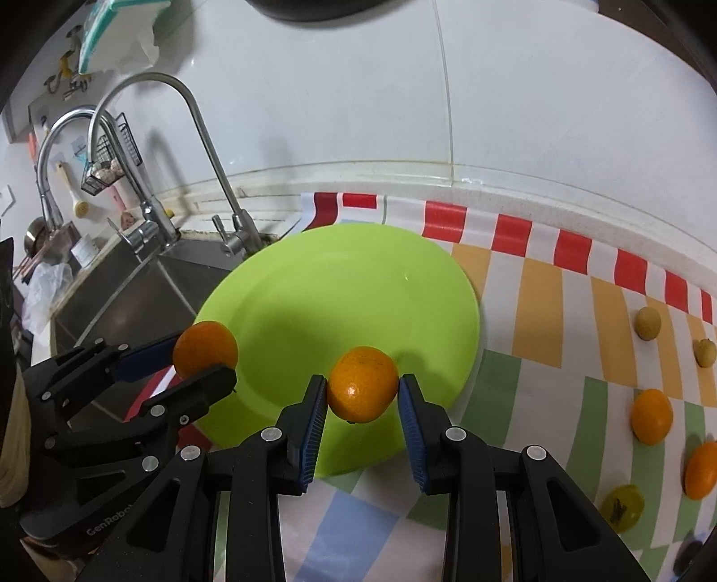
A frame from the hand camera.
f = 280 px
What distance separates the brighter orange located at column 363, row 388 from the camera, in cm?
11 centimetres
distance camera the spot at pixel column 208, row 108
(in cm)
28 centimetres
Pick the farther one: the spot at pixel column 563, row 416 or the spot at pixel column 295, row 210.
The spot at pixel column 295, row 210
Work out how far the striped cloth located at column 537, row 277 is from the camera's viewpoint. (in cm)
20 centimetres
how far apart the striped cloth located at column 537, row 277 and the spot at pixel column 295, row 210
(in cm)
30 centimetres
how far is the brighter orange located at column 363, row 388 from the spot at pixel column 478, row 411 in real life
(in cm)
8 centimetres
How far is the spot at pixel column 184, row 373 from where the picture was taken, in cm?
13 centimetres
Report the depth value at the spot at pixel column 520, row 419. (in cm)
13 centimetres
